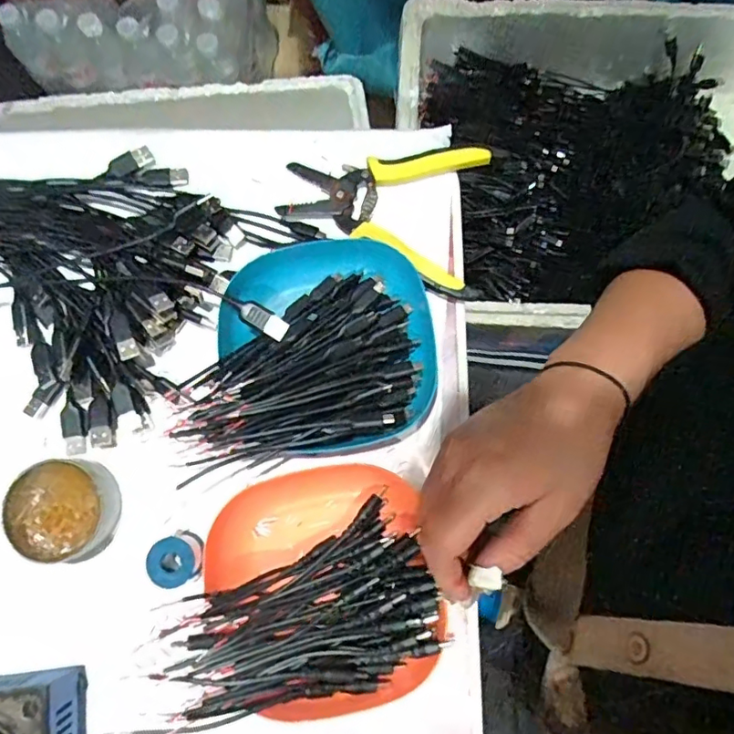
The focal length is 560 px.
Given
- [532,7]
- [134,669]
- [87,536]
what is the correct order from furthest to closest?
[532,7] > [87,536] > [134,669]

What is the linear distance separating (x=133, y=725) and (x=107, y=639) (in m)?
0.066

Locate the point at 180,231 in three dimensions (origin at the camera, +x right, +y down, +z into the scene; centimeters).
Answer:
(-12.9, -9.4, 38.3)

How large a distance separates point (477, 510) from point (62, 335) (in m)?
0.303

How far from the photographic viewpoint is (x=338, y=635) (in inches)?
13.00

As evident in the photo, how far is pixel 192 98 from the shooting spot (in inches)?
28.81

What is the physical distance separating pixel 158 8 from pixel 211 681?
83.3cm

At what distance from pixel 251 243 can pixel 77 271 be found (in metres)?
0.125

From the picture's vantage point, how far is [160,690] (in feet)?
1.055

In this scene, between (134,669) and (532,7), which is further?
(532,7)

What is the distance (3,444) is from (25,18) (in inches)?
26.90

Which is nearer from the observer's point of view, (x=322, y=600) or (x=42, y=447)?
(x=322, y=600)

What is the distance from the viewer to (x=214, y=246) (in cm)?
40.5

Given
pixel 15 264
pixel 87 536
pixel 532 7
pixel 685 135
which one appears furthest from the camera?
pixel 685 135

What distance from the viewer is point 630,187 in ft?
2.281

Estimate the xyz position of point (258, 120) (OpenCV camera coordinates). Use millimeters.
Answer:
(-149, -337, 758)

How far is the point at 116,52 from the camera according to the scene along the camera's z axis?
2.546 ft

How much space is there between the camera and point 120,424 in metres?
0.379

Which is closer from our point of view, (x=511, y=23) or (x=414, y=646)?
(x=414, y=646)

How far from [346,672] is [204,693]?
80 millimetres

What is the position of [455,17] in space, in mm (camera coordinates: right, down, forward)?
(110, -435, 689)

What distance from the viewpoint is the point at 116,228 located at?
15.91 inches

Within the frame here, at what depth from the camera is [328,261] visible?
38.8 centimetres
